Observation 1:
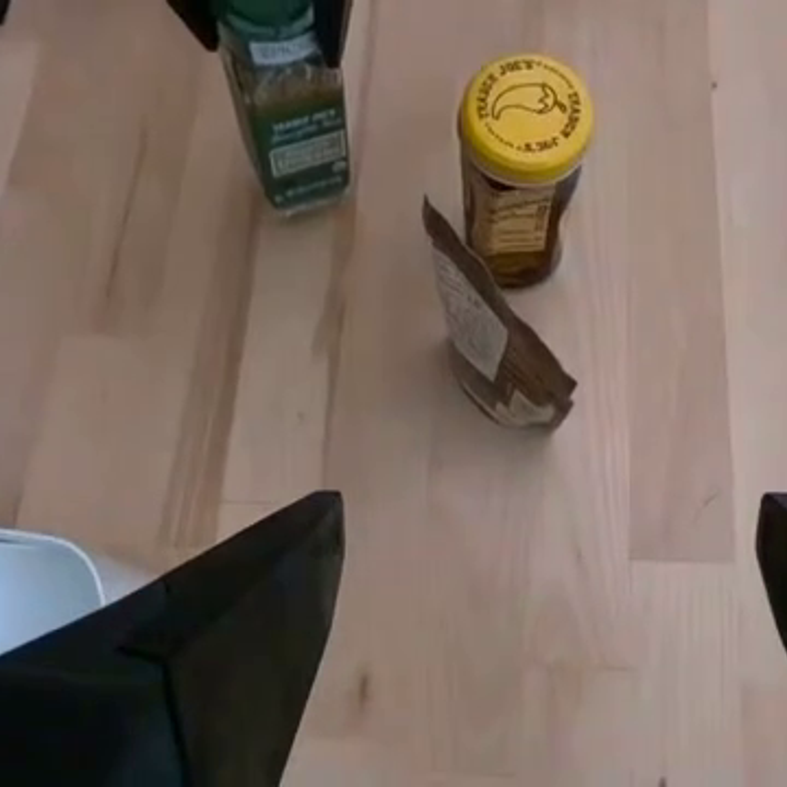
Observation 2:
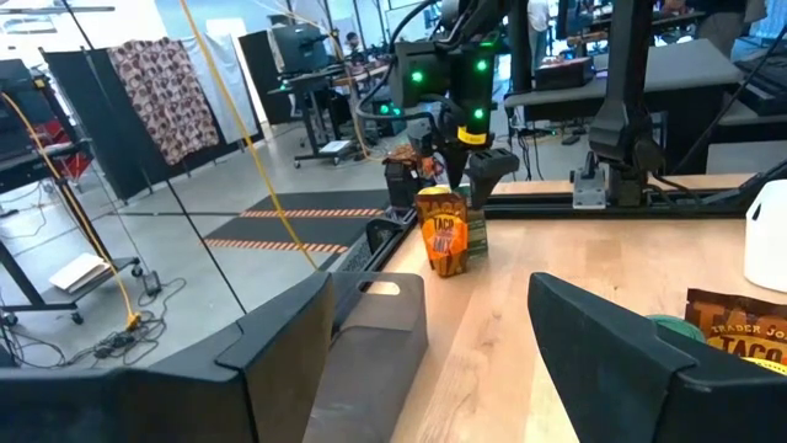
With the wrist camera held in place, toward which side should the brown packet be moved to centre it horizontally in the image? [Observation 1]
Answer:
left
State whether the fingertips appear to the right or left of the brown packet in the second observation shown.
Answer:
left
